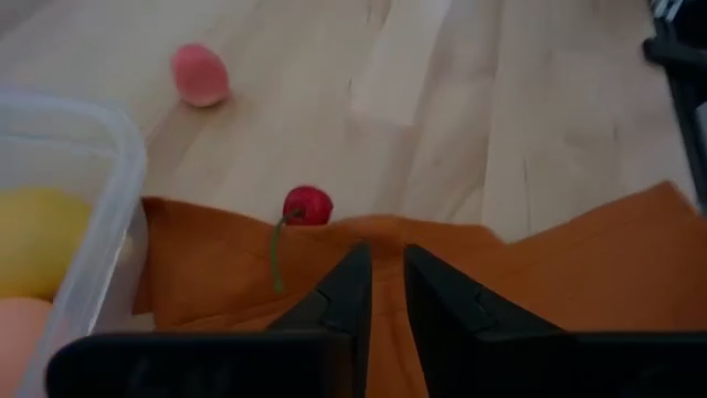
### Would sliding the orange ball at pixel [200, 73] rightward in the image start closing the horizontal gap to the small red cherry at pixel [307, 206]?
Yes.

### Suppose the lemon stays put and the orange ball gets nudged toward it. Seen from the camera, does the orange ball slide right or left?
Left.

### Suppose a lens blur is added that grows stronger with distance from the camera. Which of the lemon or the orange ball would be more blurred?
The orange ball.

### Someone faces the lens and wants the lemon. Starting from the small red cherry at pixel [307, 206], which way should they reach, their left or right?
Right.

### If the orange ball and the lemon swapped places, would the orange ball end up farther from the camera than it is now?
No.

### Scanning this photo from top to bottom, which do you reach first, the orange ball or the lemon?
The orange ball.

